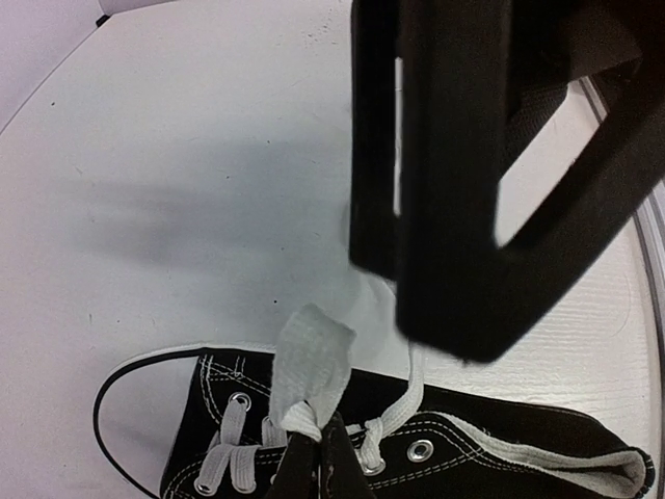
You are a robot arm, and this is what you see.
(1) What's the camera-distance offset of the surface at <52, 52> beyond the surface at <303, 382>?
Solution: Approx. 32.6 cm
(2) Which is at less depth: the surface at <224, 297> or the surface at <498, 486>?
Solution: The surface at <498, 486>
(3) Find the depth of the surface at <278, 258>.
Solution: Approx. 20.5 cm
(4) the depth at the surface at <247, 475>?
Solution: Approx. 10.8 cm
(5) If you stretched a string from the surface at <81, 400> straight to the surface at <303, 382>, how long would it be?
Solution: Approx. 16.8 cm
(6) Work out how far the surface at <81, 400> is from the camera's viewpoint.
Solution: Approx. 16.5 cm
